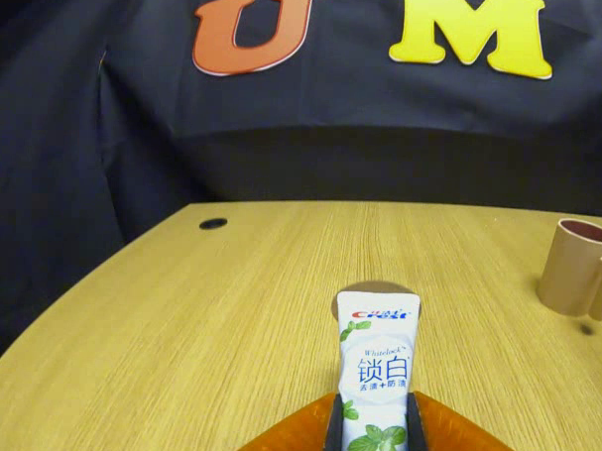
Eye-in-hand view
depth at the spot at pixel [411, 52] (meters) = 0.49
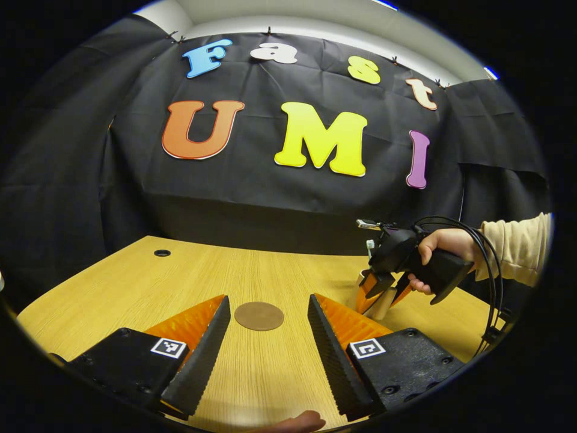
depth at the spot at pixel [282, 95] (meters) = 0.58
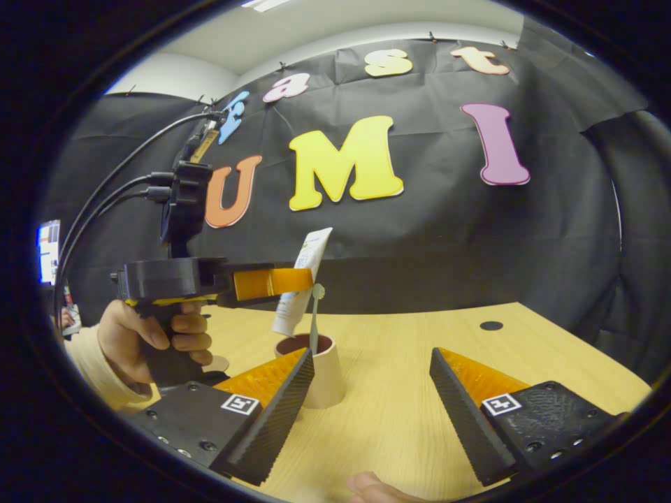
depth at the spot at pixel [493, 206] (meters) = 0.43
